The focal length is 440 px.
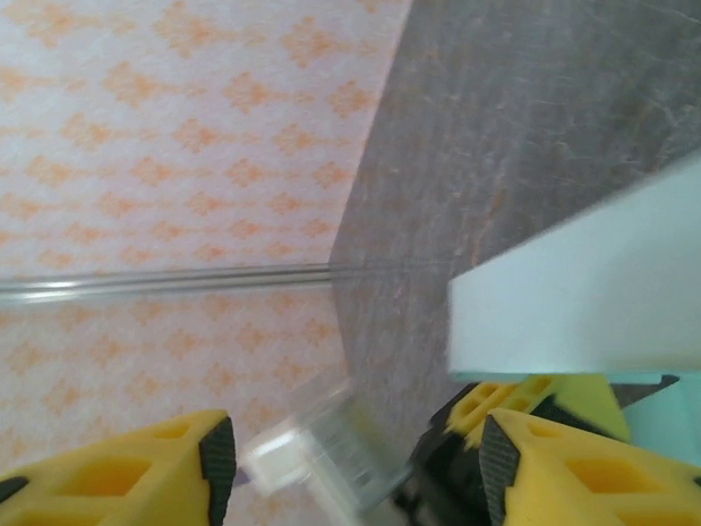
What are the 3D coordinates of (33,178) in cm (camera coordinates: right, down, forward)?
(-41.2, -11.0, 57.5)

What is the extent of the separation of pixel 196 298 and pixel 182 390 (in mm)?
173

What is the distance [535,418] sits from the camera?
84 millimetres

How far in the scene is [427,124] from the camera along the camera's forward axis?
1.379ft

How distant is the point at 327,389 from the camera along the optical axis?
15.5 cm

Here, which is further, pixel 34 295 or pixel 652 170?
pixel 34 295

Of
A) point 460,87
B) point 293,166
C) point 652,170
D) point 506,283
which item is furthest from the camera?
point 293,166

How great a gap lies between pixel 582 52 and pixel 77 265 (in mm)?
805

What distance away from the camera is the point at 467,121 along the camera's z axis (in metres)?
0.353

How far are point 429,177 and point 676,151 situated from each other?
9.56 inches

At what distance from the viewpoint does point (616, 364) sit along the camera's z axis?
0.097 metres

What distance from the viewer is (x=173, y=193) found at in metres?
0.647

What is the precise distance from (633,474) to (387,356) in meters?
0.502

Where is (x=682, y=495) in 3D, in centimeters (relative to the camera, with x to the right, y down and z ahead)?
(4.4, 3.1, 5.8)

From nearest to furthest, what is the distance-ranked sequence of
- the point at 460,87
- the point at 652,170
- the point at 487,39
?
the point at 652,170 → the point at 487,39 → the point at 460,87

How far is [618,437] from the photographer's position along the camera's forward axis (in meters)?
0.160

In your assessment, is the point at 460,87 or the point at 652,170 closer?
the point at 652,170

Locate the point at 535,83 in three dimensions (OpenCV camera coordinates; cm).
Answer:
(11.6, -11.3, 27.4)

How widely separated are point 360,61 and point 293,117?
11.0cm

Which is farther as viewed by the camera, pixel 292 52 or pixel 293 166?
pixel 293 166

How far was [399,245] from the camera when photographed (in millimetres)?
507

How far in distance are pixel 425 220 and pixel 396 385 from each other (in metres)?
0.215

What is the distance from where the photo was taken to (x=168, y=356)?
781mm
